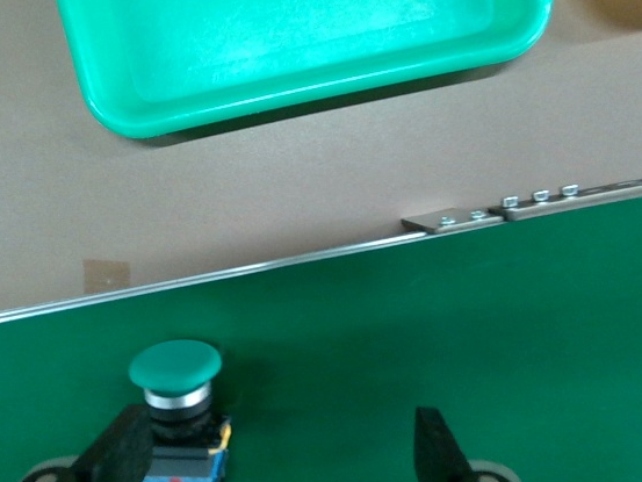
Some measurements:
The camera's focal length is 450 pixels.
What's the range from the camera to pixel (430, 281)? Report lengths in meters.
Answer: 0.209
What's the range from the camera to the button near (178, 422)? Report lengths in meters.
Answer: 0.189
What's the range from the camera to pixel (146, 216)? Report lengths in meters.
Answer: 0.274
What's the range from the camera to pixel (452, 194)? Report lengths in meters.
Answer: 0.274
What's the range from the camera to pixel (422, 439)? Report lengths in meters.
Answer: 0.134
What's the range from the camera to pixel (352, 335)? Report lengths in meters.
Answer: 0.212
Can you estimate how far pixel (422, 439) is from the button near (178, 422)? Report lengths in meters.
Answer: 0.109
